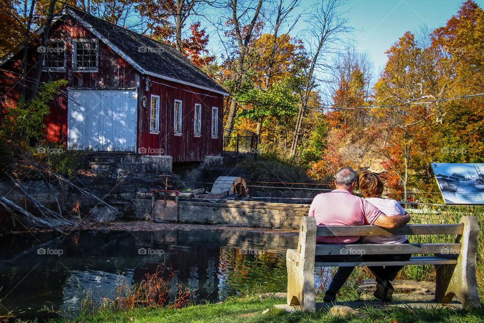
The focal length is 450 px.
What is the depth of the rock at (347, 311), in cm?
472.7
